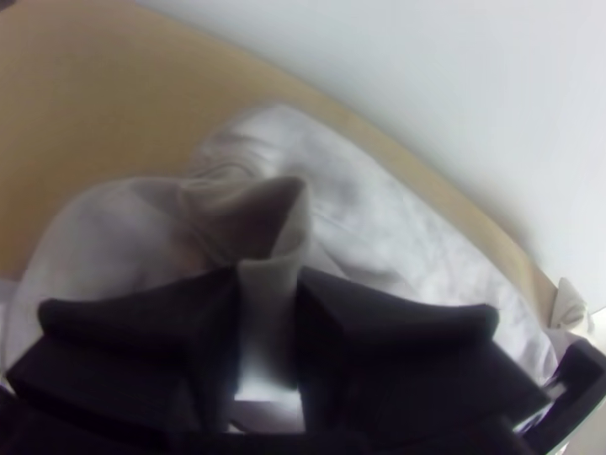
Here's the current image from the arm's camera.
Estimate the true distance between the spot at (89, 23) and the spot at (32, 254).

I get 31.9 cm.

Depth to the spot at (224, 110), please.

I'd say 23.5 cm.

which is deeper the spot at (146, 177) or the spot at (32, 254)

I think the spot at (146, 177).

